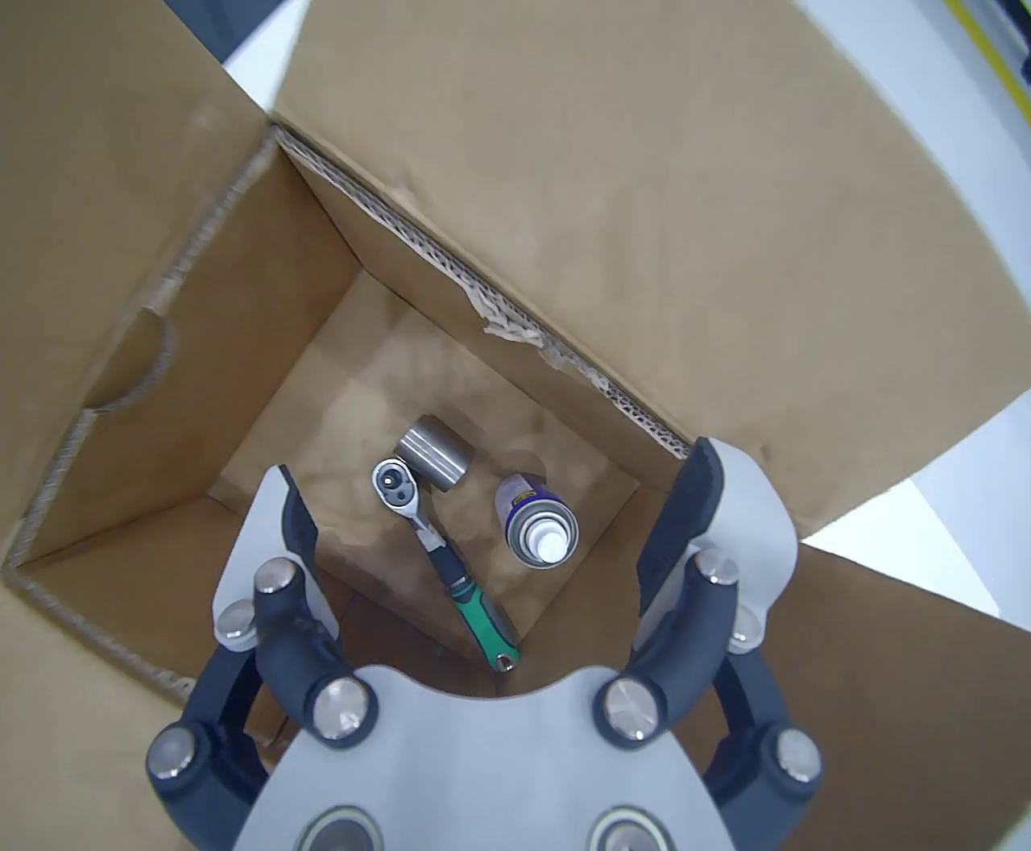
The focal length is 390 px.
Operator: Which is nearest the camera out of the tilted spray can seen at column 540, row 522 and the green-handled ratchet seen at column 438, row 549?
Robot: tilted spray can
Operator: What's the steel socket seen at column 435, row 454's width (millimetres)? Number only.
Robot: 52
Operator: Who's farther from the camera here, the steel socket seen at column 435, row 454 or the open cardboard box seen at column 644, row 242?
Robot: steel socket
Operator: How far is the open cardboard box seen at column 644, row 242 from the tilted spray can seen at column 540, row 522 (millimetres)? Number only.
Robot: 150
